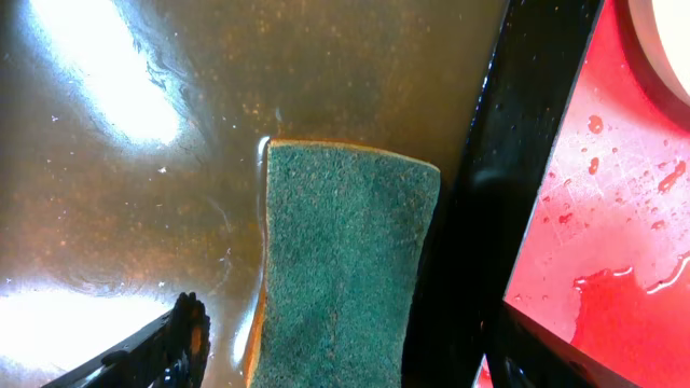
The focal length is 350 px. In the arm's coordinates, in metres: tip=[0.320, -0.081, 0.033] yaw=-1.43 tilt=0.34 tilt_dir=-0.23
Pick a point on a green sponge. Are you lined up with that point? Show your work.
Green sponge: at (345, 259)
Where the gripper would land: (338, 300)
Gap right in the picture: about 0.003 m
Gap up in the picture: about 0.013 m
Picture right, in the arm's axes = (cos(yaw), sin(yaw)) = (cos(-1.43), sin(-1.43)) = (0.140, -0.990)
Picture up, in the arm's axes = (-sin(yaw), cos(yaw)) = (0.990, 0.140)
Move = gap right * picture right + gap up * picture up = 0.003 * (0.140, -0.990) + 0.013 * (0.990, 0.140) = (0.013, -0.001) m
Target = tip + move = (0.320, -0.081) + (0.013, -0.001) = (0.333, -0.082) m
Length of the move = sqrt(0.013^2 + (-0.001)^2) = 0.013 m
Lined up (within 0.02 m)? 0.013 < 0.02, so yes
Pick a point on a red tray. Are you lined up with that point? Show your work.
Red tray: at (636, 217)
Where the gripper would land: (338, 300)
Gap right in the picture: about 0.136 m
Gap up in the picture: about 0.017 m
Picture right, in the arm's axes = (cos(yaw), sin(yaw)) = (cos(-1.43), sin(-1.43)) = (0.140, -0.990)
Picture up, in the arm's axes = (-sin(yaw), cos(yaw)) = (0.990, 0.140)
Move = gap right * picture right + gap up * picture up = 0.136 * (0.140, -0.990) + 0.017 * (0.990, 0.140) = (0.036, -0.132) m
Target = tip + move = (0.320, -0.081) + (0.036, -0.132) = (0.356, -0.213) m
Length of the move = sqrt(0.036^2 + (-0.132)^2) = 0.137 m
Lined up (within 0.02 m)? 0.137 >= 0.02, so no
